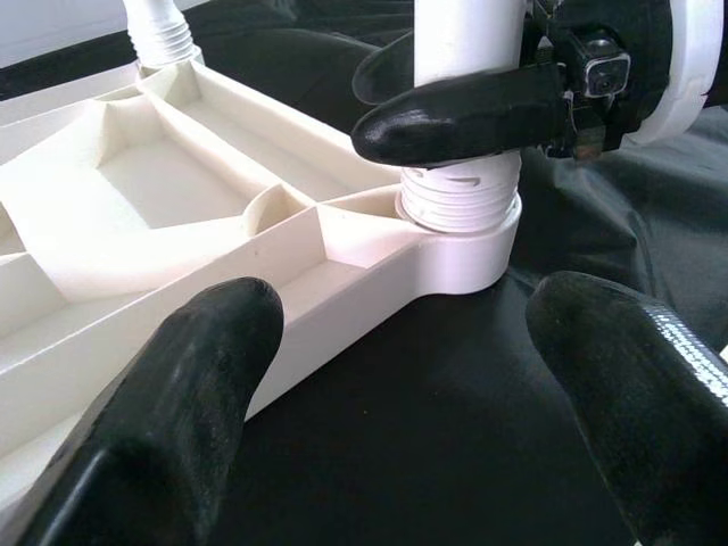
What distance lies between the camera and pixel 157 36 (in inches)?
13.40

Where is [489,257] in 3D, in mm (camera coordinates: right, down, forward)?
(52, -6, 199)

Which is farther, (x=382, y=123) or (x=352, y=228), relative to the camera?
(x=352, y=228)

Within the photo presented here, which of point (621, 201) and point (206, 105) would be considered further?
point (206, 105)

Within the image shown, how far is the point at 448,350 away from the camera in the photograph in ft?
0.66

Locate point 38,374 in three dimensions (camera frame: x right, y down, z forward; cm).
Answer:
(-10.1, 3.2, 14.2)

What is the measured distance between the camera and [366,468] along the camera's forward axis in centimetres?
16.9

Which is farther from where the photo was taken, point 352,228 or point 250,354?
point 352,228

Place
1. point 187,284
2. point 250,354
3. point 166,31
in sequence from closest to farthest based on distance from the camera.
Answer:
point 250,354 < point 187,284 < point 166,31

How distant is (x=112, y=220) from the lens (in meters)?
0.26

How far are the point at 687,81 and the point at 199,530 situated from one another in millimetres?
151

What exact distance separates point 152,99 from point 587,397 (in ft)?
1.03

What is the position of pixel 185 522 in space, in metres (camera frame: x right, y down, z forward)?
(-0.025, 0.034, 0.063)

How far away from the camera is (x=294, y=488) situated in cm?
16.5

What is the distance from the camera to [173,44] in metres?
0.34

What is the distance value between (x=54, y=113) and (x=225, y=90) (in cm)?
10.5

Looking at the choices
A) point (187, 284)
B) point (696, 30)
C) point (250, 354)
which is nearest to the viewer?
point (250, 354)

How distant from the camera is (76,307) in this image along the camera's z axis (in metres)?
0.22

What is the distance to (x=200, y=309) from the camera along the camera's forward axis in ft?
0.26

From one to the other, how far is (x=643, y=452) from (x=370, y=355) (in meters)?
0.14

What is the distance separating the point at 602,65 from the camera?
0.404 ft

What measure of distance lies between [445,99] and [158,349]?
0.10 meters

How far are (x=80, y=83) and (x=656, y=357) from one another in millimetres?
368
